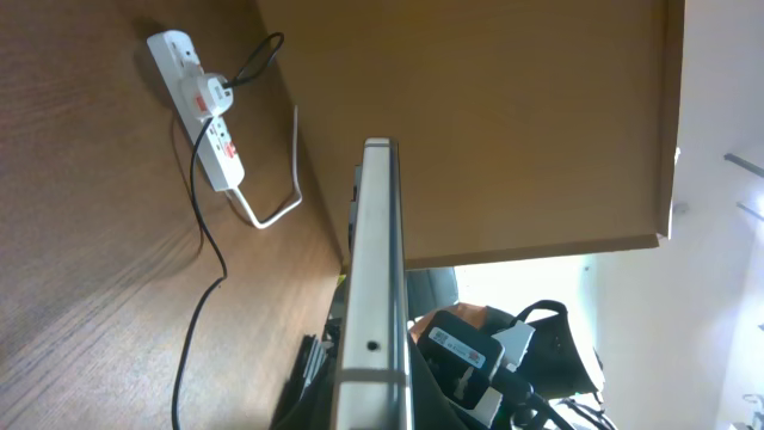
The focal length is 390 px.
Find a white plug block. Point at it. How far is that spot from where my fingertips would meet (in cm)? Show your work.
Where the fingertips would meet: at (378, 352), depth ≈ 9.5 cm
White plug block: at (171, 45), depth ≈ 46.1 cm
Ahead = object depth - fingertip depth = 46.1 - 9.5 = 36.6 cm
Right of the fingertips ≈ -25.3 cm
Down from the fingertips ≈ -23.7 cm
Distance = sqrt(ahead^2 + right^2 + down^2) = sqrt(36.6^2 + (-25.3)^2 + (-23.7)^2) = 50.4 cm
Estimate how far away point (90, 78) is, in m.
0.371
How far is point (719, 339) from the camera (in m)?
2.505
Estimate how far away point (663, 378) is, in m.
2.675
